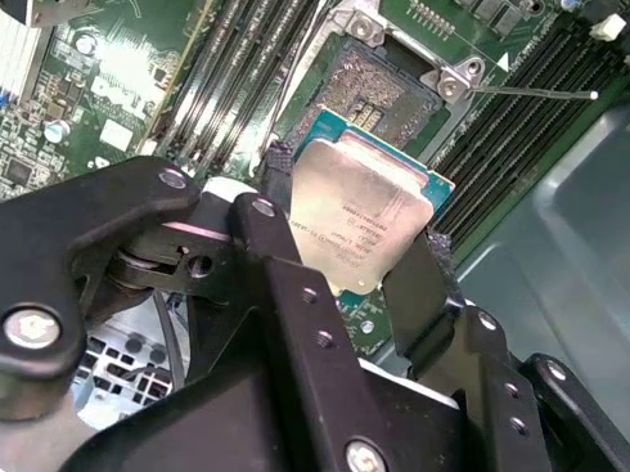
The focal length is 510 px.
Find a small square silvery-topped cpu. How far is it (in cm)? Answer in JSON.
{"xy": [358, 215], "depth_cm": 14.6}
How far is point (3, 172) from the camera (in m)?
0.256
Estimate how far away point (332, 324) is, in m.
0.083
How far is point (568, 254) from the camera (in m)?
0.213
